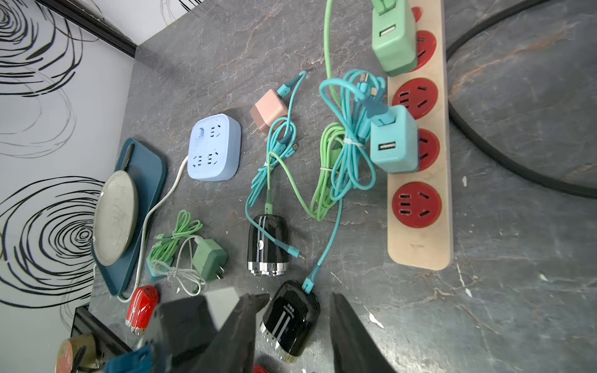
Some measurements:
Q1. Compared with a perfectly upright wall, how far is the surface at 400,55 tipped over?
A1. Around 3°.

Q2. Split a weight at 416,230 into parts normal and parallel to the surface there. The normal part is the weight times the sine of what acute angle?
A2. Around 79°.

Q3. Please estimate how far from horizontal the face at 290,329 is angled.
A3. Around 7°.

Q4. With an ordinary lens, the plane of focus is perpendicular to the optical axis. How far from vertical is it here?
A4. Around 60°.

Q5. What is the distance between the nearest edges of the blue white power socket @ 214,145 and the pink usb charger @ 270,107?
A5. Around 3.5 centimetres.

